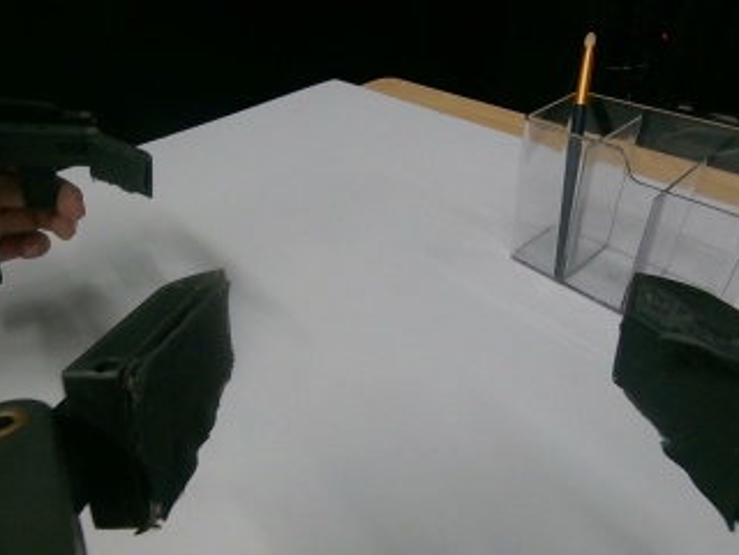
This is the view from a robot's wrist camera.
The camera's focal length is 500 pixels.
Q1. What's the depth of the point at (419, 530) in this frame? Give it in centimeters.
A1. 21.3 centimeters

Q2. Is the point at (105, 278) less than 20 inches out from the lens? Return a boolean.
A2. true

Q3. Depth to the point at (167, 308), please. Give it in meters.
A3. 0.079 meters

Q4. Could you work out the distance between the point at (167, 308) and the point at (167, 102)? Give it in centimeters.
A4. 128.5 centimeters

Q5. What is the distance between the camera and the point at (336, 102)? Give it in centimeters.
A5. 62.1 centimeters

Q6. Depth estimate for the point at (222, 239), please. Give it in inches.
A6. 15.8 inches

